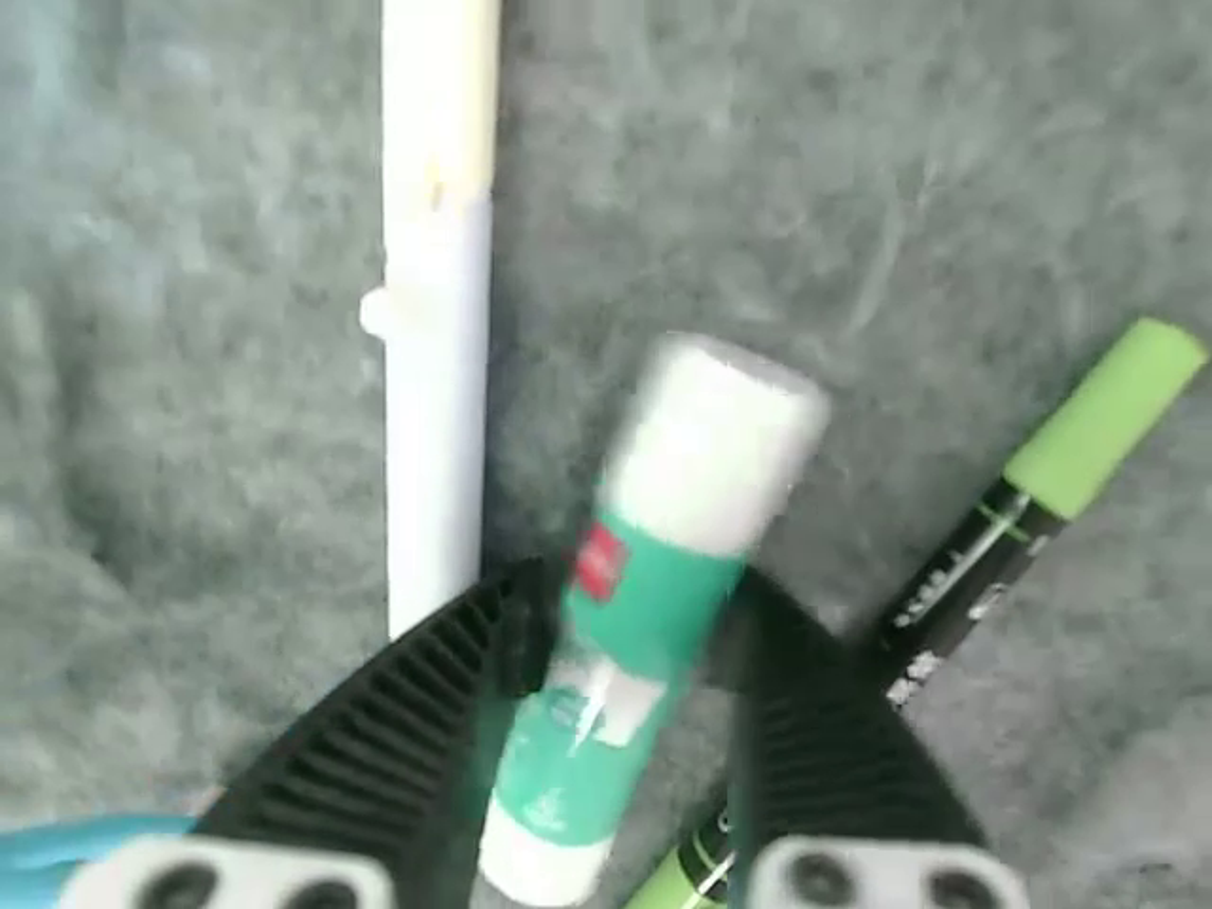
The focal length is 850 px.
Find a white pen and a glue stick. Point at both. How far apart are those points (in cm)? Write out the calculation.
White pen: at (427, 311), depth ≈ 10.6 cm
Glue stick: at (722, 430), depth ≈ 10.5 cm
Gap in the image plane ≈ 3.9 cm
Depth gap = 10.6 − 10.5 = 0.1 cm
Total distance = √(gap in the image plane² + depth gap²) = √(3.9² + 0.1²) = 3.9 cm
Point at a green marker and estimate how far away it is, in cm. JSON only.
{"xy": [1063, 468], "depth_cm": 11.0}
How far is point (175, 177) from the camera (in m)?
0.109
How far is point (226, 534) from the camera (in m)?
0.125
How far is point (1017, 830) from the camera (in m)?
0.135
